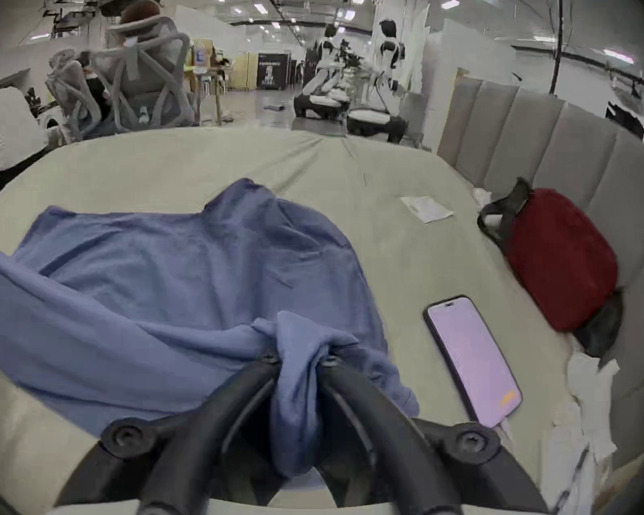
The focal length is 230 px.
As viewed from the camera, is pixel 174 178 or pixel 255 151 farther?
pixel 255 151

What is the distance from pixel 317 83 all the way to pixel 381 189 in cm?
337.1

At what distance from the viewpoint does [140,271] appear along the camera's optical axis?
0.729ft

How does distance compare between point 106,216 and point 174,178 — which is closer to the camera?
point 106,216

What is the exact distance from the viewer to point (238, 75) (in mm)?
4893

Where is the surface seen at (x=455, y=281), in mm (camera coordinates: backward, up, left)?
(-298, -35, -189)

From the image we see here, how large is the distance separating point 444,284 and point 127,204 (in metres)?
0.540

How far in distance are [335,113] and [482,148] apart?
304.9cm

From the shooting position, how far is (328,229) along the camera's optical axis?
1.027ft

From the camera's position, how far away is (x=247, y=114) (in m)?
3.061

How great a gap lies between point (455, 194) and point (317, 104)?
3138mm

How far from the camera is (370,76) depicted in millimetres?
2220

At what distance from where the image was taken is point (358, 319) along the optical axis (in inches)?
8.62

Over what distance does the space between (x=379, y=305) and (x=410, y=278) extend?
0.223 feet

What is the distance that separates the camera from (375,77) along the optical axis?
82.10 inches

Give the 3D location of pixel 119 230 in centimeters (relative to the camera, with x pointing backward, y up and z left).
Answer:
(-26.2, 3.6, 30.6)

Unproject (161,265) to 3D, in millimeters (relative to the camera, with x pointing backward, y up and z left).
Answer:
(-236, -12, 193)

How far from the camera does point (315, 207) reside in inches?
14.99

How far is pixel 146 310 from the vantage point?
0.193 meters

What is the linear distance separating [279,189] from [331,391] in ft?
1.266

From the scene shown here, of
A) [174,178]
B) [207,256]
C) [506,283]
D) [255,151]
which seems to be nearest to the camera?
[207,256]

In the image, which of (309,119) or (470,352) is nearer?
(470,352)

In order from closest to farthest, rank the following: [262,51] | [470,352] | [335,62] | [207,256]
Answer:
[470,352] → [207,256] → [335,62] → [262,51]
